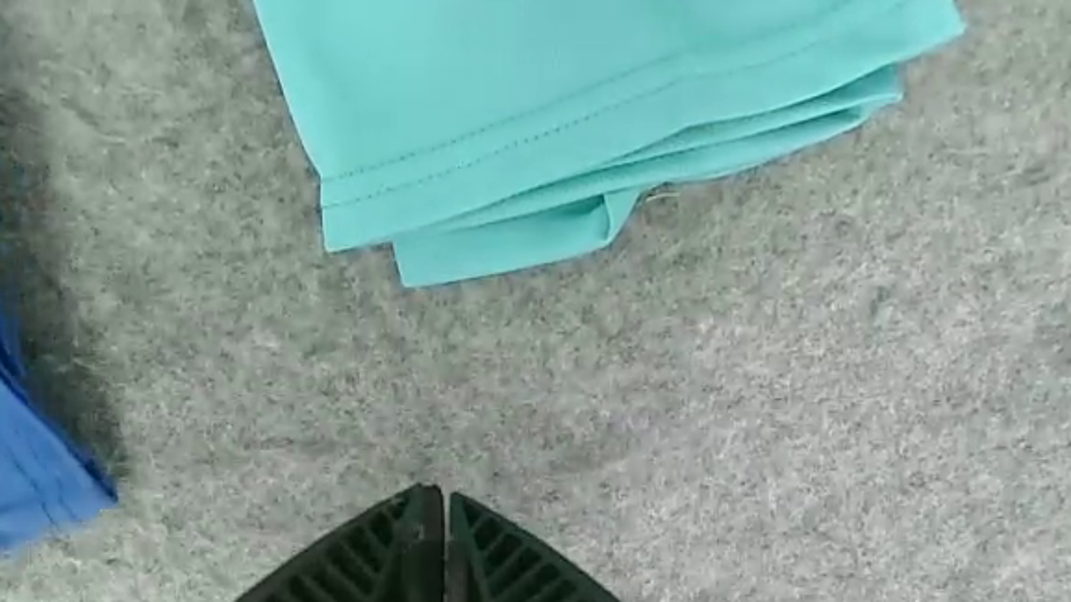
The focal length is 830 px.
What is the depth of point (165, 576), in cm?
25.8
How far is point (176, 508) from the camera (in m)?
0.250
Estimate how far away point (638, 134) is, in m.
0.186
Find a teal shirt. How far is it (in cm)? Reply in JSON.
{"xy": [595, 80], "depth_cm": 18.9}
